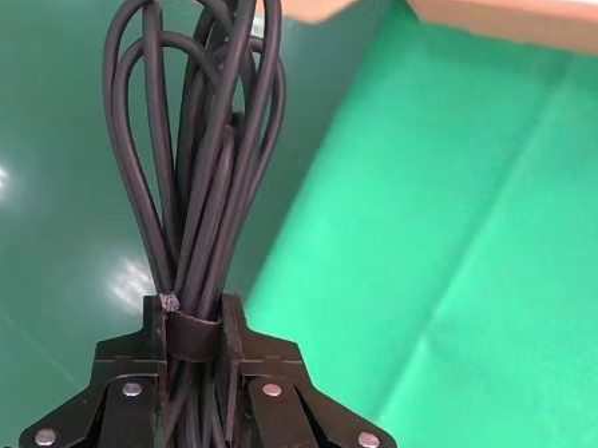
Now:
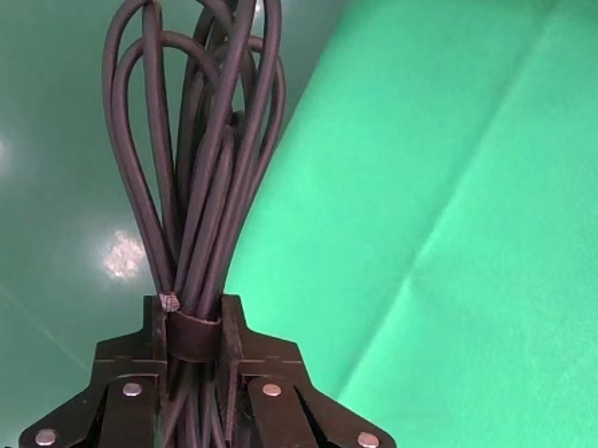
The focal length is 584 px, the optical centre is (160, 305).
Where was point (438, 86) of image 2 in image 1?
[450, 148]
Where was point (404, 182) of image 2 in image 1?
[418, 240]
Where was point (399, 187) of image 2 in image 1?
[413, 245]
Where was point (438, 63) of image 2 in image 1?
[450, 126]
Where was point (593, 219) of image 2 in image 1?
out of view
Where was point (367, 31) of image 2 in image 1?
[380, 92]
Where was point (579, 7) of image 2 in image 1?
[588, 78]
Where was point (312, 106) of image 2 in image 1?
[326, 162]
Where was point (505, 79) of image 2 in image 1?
[516, 144]
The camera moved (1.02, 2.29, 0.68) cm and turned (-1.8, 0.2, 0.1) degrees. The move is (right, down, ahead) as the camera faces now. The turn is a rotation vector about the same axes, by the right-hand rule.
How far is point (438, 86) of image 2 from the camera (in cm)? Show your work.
Match in image 1: (450, 148)
Lens distortion: small
Without the rotation = (450, 148) rotated by (1.8, -0.2, -0.1) degrees = (450, 128)
Parallax in y = 128 - 86 = 42 px
Pixels from centre = 128 - 305 = -177 px
Depth = (focal length × move down - pixels from centre × move ahead) / parallax = (584 × 2.29 - (-177) × 0.68) / 42 = (1337.36 - (-120.36)) / 42 = 1457.72 / 42 = 34.7 cm
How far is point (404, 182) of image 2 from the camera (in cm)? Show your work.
Match in image 1: (418, 240)
Lens distortion: small
Without the rotation = (418, 240) rotated by (1.8, -0.2, -0.1) degrees = (416, 221)
Parallax in y = 221 - 182 = 39 px
Pixels from centre = 221 - 305 = -84 px
Depth = (focal length × move down - pixels from centre × move ahead) / parallax = (584 × 2.29 - (-84) × 0.68) / 39 = (1337.36 - (-57.12)) / 39 = 1394.48 / 39 = 35.8 cm
